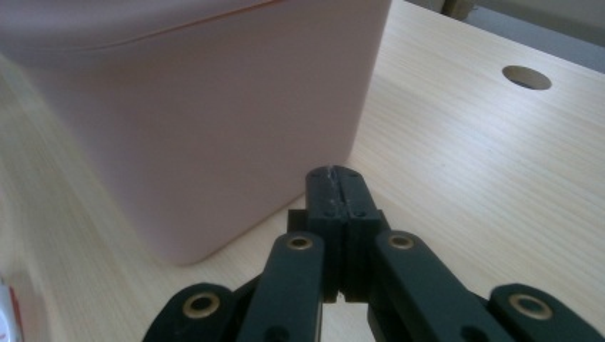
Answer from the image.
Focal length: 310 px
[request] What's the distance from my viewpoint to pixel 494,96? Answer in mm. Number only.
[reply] 306
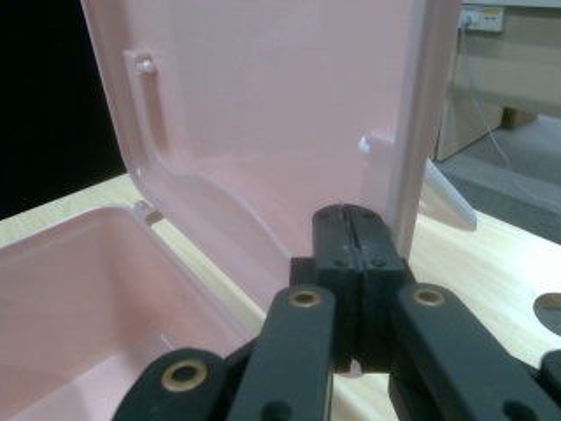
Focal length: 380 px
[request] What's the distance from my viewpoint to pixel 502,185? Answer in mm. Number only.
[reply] 1554
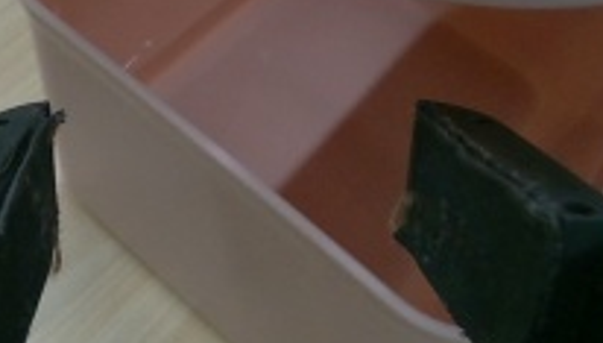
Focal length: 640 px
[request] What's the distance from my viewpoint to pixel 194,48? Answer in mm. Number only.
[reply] 300
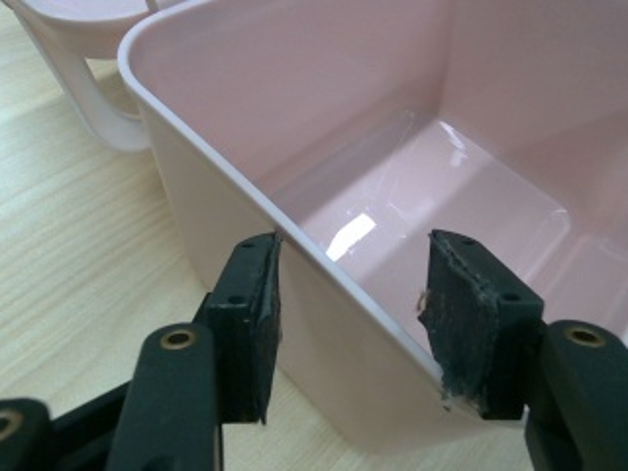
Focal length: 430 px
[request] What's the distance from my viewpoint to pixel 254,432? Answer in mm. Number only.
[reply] 188
